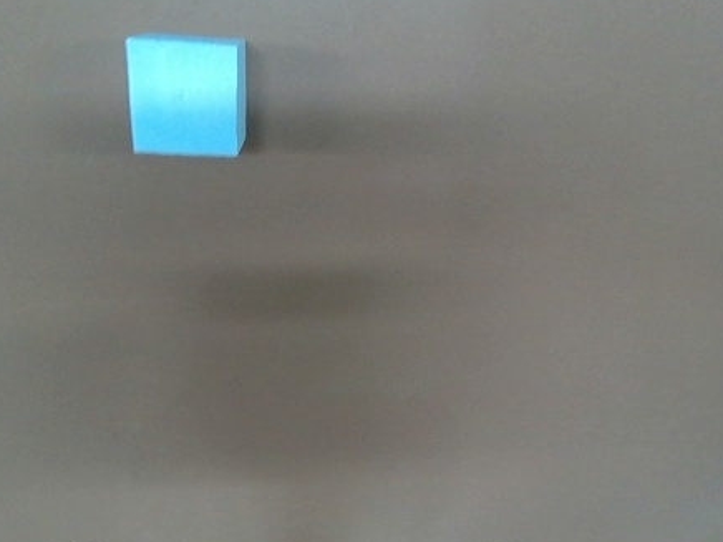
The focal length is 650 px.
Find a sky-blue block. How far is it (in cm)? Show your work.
Pixel: (186, 80)
Edges: (186, 37), (186, 154)
Size in pixels = 154 - 37 = 117 px
Real size ~ 6.3 cm
Distance = focal length * real size / size in pixels = 650 * 6.3 / 117 = 35.0 cm
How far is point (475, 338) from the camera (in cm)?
51.0
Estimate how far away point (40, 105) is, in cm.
41.2
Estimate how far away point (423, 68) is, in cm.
41.5
